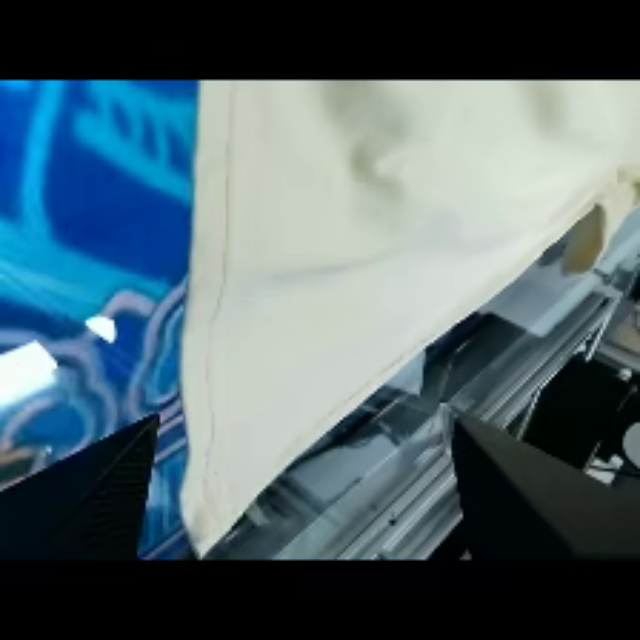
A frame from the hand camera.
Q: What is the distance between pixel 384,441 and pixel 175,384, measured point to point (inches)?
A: My estimate is 9.7 in.
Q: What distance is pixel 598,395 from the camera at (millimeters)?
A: It's 723 mm away.
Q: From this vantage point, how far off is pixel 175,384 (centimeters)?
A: The camera is 26.4 cm from pixel 175,384.
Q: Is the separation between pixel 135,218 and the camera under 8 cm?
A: No.
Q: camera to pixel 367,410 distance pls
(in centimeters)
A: That's 45.6 cm.
